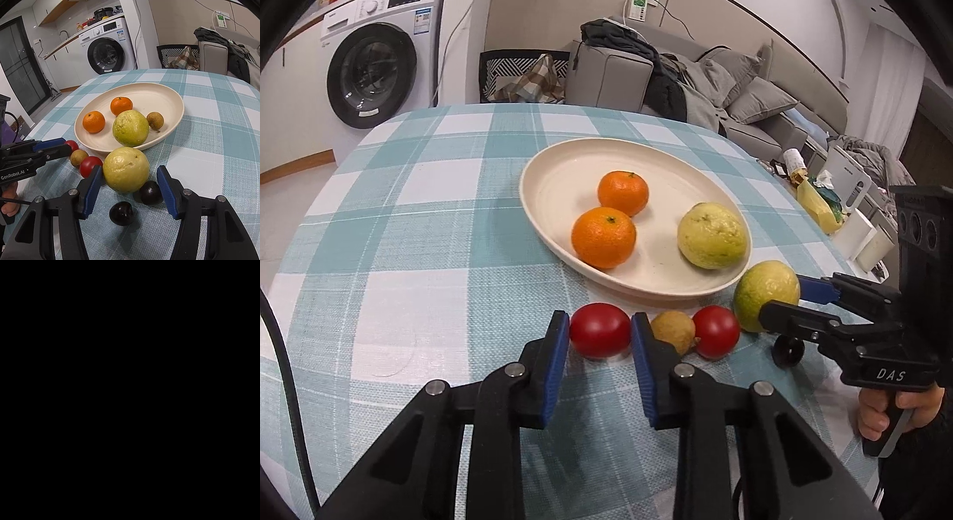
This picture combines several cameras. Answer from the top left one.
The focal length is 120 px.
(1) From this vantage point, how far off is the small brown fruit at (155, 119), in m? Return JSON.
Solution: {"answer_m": 0.183}
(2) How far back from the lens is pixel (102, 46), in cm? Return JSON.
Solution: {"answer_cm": 141.0}
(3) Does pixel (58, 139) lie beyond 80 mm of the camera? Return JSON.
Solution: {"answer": true}
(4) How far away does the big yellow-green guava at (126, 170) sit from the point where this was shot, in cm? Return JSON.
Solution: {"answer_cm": 10.5}
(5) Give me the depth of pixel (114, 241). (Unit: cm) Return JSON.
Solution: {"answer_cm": 9.2}
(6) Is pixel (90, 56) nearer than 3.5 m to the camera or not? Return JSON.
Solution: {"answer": true}
